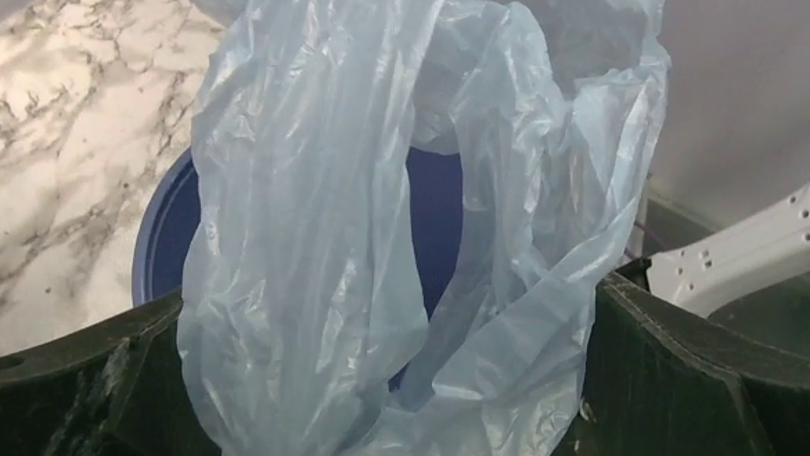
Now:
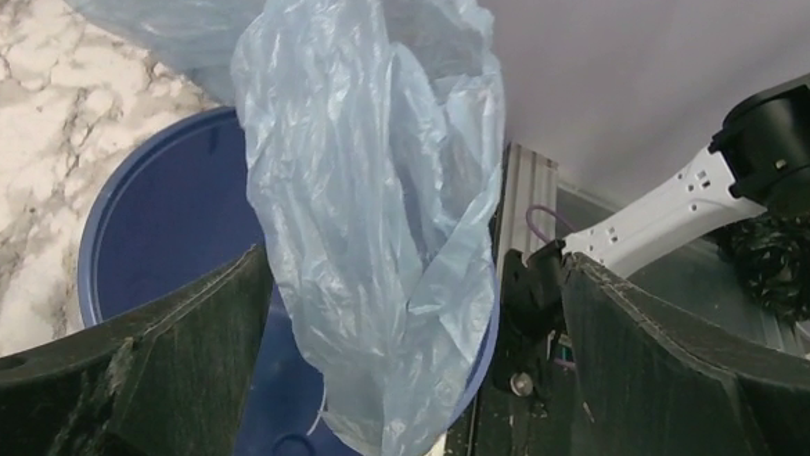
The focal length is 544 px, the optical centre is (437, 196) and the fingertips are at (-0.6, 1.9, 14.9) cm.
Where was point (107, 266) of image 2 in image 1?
[166, 250]
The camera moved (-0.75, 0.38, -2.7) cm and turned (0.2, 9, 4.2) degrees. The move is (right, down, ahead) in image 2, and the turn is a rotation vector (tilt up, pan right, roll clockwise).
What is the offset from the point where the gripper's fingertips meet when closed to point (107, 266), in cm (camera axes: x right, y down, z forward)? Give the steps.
In image 1: (166, 250)
Lens distortion: small
Corrected for the turn = (166, 250) rotated by (-0.2, -9, -4.2) degrees = (55, 282)
Shift in x = 55 − 107 = -52 px
Pixels from centre = 55 − 437 = -382 px
Depth = (focal length × move right − pixels from centre × move ahead) ÷ shift = (544 × (-0.75) − (-382) × (-2.7)) ÷ (-52) = (-408 − 1031.4) ÷ (-52) = -1439.4 ÷ (-52) = 27.7 cm
Right of the camera ≈ -17.0 cm
Down from the camera ≈ 3.6 cm
From the fingertips = (right, down, depth) − fingertips = (-17.0, 3.6, 27.7) − (-0.6, 1.9, 14.9) = (-16.4, 1.7, 12.8) cm
Between the fingers? no
